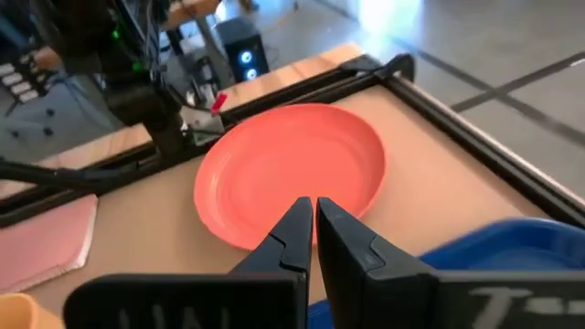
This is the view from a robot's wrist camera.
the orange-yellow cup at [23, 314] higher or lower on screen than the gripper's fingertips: Lower.
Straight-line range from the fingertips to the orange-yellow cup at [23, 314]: 29 cm.
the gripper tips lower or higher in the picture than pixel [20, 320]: Higher.
